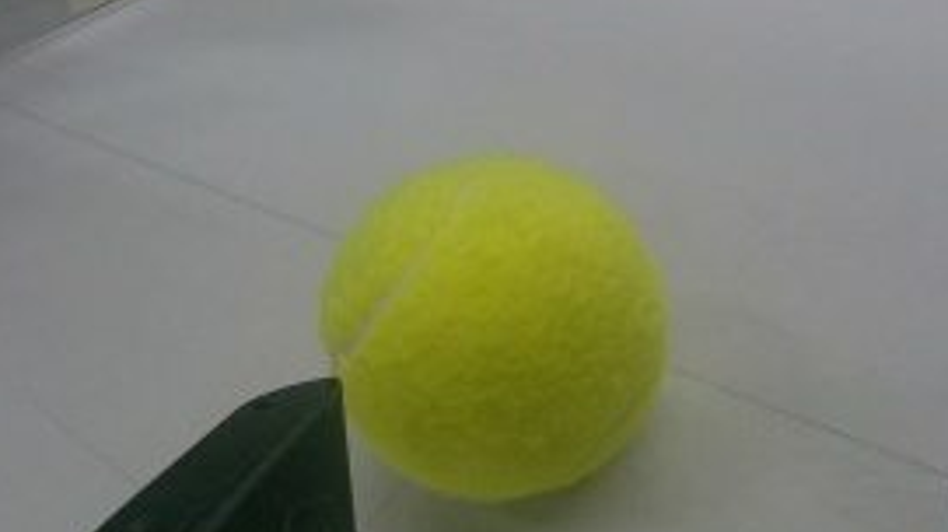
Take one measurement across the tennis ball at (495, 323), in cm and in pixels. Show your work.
Actual span ≈ 6.2 cm
Edge pixels: (443, 166), (550, 488)
Span in the image = sqrt((550 - 443)^2 + (488 - 166)^2) = 339 px
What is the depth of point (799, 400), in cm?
17.4
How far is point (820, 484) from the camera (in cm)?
15.8
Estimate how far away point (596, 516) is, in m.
0.160
